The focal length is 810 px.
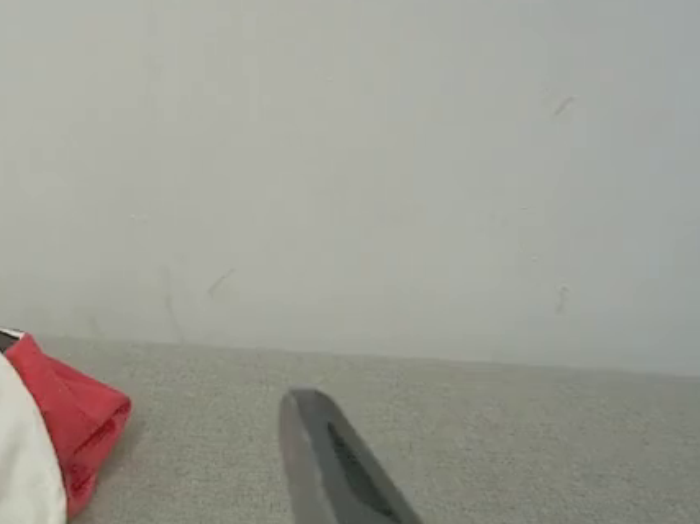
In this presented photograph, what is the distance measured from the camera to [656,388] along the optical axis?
46.7 cm

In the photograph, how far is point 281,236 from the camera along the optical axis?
1.834 feet

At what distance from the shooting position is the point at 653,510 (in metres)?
0.357

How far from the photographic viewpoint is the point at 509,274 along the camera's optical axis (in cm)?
58.1

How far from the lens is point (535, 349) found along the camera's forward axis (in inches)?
23.94

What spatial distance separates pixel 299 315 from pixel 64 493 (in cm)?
31.2

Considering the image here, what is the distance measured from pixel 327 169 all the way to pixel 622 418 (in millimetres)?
226

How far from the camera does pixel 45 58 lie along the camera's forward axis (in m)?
0.493

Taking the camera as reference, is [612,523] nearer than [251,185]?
Yes

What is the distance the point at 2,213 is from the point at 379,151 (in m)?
0.260

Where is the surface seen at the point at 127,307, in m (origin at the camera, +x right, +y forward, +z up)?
(-0.161, 0.577, -0.033)

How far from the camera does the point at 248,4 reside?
1.604ft

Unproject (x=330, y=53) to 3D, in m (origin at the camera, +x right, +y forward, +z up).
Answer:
(-0.014, 0.506, 0.125)

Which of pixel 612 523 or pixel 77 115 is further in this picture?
pixel 77 115

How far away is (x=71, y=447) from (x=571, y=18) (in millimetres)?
372

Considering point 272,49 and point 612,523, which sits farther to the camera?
point 272,49

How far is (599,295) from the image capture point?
0.591 m

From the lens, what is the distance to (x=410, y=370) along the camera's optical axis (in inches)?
18.01

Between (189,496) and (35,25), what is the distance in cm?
31.8

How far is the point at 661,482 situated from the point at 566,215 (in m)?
0.224

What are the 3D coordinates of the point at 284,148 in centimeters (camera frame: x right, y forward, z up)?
(-4.3, 53.1, 7.3)
